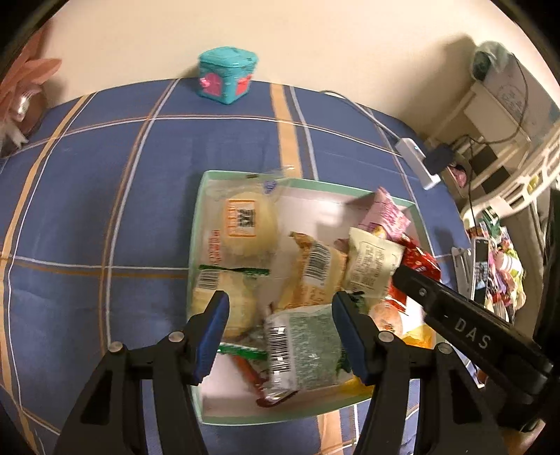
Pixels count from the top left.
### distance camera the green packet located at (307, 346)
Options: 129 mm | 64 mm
129 mm

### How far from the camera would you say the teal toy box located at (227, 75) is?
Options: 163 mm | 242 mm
242 mm

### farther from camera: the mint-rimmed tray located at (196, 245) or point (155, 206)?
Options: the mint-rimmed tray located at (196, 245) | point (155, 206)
point (155, 206)

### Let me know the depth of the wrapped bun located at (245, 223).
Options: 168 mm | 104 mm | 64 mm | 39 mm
168 mm

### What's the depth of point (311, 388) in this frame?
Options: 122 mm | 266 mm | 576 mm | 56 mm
122 mm

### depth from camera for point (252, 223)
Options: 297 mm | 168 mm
168 mm

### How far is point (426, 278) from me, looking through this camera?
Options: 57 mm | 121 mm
121 mm

